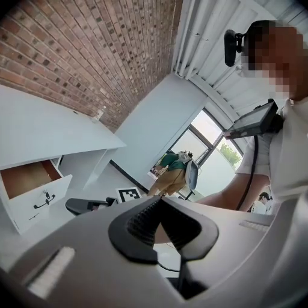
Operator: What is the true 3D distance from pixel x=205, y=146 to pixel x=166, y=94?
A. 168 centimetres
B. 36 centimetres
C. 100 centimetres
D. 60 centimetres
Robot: A
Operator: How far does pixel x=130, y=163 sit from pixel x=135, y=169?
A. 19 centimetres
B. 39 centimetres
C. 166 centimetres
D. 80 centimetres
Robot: A
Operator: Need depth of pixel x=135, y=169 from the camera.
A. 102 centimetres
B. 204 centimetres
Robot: B
